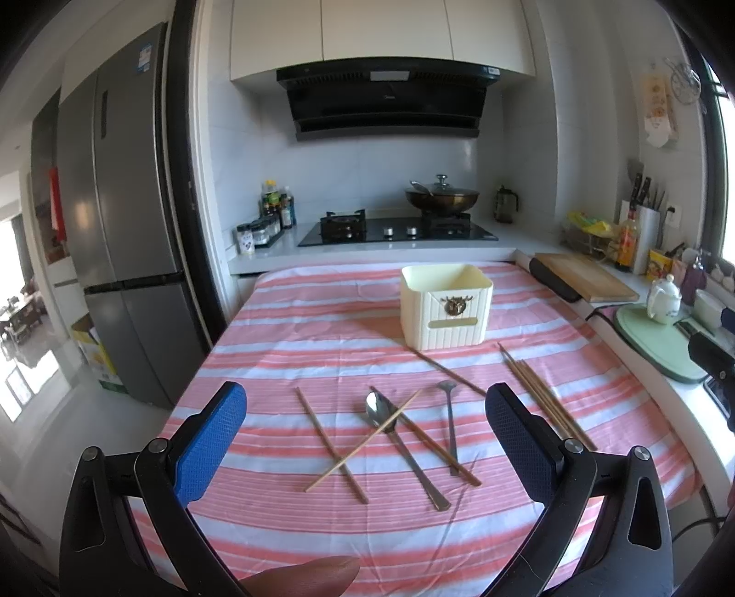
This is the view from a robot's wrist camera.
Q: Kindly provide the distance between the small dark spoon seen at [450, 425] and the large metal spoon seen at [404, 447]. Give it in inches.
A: Close to 3.0 in.
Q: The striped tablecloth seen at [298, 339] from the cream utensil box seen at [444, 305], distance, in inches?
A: Somewhere around 12.0 in.
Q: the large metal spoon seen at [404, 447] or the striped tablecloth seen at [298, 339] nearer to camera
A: The large metal spoon is nearer.
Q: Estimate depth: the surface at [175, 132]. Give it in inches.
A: Roughly 25.1 in.
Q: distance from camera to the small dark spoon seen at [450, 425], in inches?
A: The depth is 14.4 in.
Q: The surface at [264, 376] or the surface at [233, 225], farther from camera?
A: The surface at [233, 225] is further.
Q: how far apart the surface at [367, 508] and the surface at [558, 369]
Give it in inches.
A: Looks like 16.2 in.
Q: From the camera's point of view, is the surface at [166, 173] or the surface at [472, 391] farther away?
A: The farther one is the surface at [166, 173].
